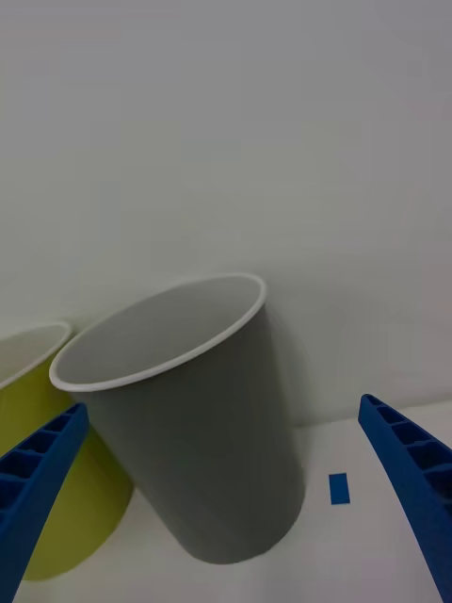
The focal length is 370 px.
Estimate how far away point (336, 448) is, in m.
0.422
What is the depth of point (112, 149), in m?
0.381
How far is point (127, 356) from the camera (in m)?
0.387
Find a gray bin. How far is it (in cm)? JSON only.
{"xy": [202, 428], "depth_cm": 29.3}
